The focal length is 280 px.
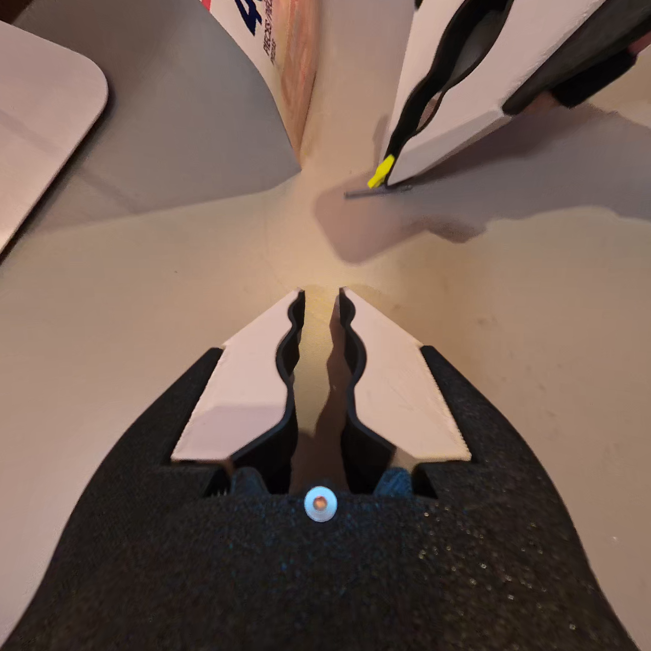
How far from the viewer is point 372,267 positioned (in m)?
0.163

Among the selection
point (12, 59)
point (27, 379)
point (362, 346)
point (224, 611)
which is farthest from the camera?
point (12, 59)

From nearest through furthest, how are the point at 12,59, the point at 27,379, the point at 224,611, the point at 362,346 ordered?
1. the point at 224,611
2. the point at 362,346
3. the point at 27,379
4. the point at 12,59

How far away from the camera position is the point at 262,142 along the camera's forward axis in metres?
0.171

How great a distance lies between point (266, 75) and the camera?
116mm

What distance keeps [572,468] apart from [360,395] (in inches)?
6.03

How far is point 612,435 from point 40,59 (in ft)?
1.272

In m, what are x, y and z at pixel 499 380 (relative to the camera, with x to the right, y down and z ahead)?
(0.096, 0.030, 0.157)

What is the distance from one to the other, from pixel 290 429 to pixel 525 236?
18.6 cm

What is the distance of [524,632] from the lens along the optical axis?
0.039 metres

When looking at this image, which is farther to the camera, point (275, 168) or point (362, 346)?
point (275, 168)

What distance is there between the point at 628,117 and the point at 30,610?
354mm

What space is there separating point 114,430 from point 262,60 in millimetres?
176

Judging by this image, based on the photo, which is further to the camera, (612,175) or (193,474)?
(612,175)

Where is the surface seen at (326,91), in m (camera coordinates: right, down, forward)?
(0.001, -0.151, 0.181)

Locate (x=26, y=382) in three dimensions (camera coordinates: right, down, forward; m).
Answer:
(-0.144, 0.027, 0.138)

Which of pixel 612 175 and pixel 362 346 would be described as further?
pixel 612 175

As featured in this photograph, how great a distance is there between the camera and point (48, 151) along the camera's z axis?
0.155 metres

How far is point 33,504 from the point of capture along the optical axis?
0.130 meters

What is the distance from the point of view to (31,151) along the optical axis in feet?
0.506

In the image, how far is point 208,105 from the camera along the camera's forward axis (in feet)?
0.566

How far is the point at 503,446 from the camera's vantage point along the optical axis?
0.213ft

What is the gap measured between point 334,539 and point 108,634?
0.032m
